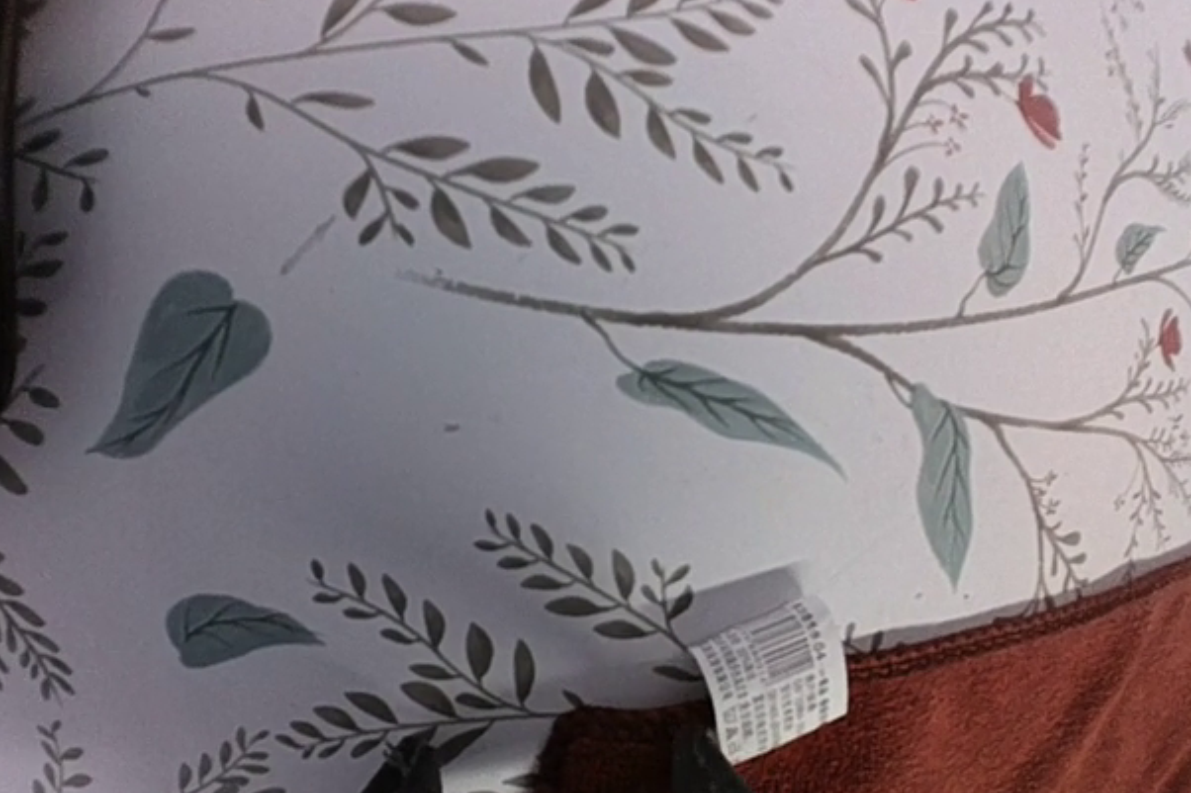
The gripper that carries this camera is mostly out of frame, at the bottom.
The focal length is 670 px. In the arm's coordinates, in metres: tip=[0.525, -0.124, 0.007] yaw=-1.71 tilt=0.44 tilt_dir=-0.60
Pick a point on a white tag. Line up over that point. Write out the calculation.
White tag: at (774, 671)
Spot straight below the gripper: (551, 749)
Gap right in the image ≈ 0.035 m
Gap up in the image ≈ 0.013 m
Image right, in the arm's axes = (cos(yaw), sin(yaw)) = (cos(-1.71), sin(-1.71)) = (-0.139, -0.990)
Image up, in the arm's axes = (-sin(yaw), cos(yaw)) = (0.990, -0.139)
Move = gap right × image right + gap up × image up = 0.035 × (-0.139, -0.990) + 0.013 × (0.990, -0.139) = (0.008, -0.036) m
New position = tip + move = (0.525, -0.124) + (0.008, -0.036) = (0.533, -0.160) m
Length of the move = √(0.008² + (-0.036)²) = 0.037 m
Lined up to begin with (within 0.02 m)? 0.037 ≥ 0.02, so no
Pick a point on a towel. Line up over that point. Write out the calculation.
Towel: at (1007, 762)
Spot straight below the gripper: (551, 749)
Gap right in the image ≈ 0.107 m
Gap up in the image ≈ -0.029 m
Image right, in the arm's axes = (cos(yaw), sin(yaw)) = (cos(-1.71), sin(-1.71)) = (-0.139, -0.990)
Image up, in the arm's axes = (-sin(yaw), cos(yaw)) = (0.990, -0.139)
Move = gap right × image right + gap up × image up = 0.107 × (-0.139, -0.990) + (-0.029) × (0.990, -0.139) = (-0.044, -0.102) m
New position = tip + move = (0.525, -0.124) + (-0.044, -0.102) = (0.481, -0.226) m
Length of the move = √((-0.044)² + (-0.102)²) = 0.111 m
Lined up to begin with (within 0.02 m)? 0.111 ≥ 0.02, so no
